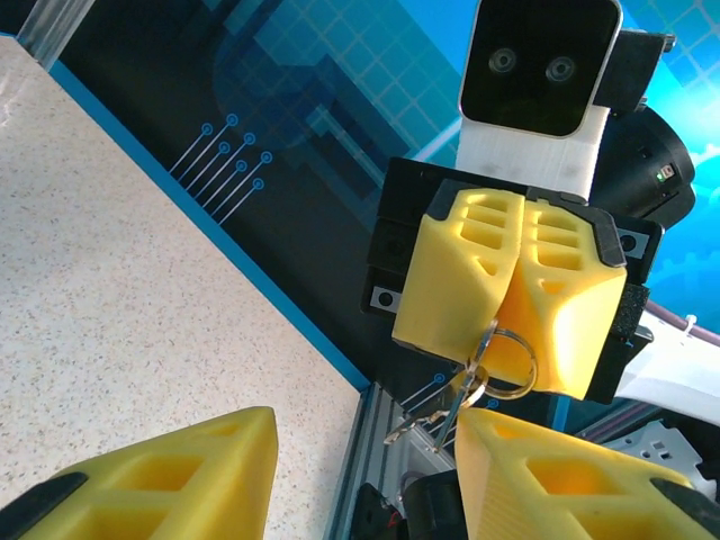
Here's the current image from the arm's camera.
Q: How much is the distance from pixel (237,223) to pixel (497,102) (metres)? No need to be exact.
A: Around 0.60 meters.
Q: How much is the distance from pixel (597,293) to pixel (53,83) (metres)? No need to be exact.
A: Around 0.73 meters.
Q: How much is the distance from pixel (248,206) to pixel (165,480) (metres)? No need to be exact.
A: Around 0.65 meters.
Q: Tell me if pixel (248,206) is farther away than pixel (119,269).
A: Yes.
